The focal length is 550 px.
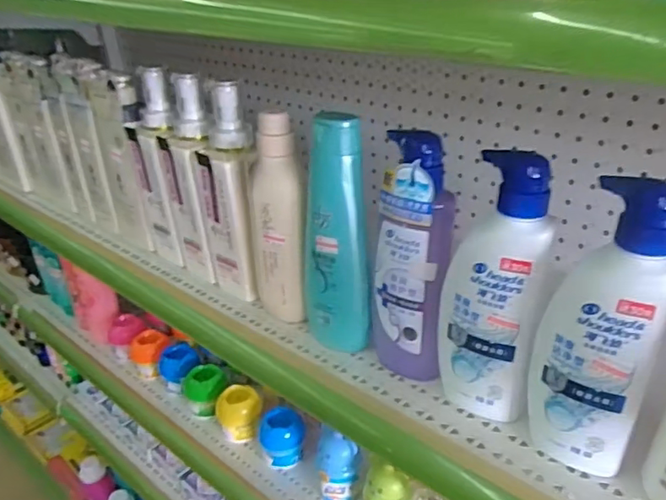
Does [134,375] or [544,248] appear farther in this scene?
[134,375]

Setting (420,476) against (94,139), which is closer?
(420,476)

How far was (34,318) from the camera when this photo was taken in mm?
1215

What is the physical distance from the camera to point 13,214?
99.8cm

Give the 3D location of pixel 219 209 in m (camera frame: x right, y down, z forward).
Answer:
(-0.122, -0.043, 0.609)

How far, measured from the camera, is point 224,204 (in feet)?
1.949

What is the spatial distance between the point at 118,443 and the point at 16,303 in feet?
1.300

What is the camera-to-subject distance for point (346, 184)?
482 millimetres

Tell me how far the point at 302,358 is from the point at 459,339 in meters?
0.170

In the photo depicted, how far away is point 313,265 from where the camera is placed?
20.85 inches

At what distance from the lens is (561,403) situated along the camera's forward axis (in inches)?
15.28

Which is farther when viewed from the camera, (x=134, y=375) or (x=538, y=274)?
(x=134, y=375)

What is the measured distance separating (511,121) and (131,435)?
3.387 ft

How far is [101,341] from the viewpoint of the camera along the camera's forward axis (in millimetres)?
1058

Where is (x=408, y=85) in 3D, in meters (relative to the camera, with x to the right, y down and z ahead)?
(0.101, -0.216, 0.748)

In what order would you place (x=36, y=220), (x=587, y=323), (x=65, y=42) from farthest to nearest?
(x=65, y=42), (x=36, y=220), (x=587, y=323)

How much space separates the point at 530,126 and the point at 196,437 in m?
0.660

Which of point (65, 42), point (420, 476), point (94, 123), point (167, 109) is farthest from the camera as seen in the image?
point (65, 42)

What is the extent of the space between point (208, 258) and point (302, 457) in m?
0.322

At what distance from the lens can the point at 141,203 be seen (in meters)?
0.742

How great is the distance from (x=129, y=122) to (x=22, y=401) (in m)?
1.752

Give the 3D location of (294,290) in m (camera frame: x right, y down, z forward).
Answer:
(-0.040, 0.044, 0.579)

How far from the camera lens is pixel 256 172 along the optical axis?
53.8 cm
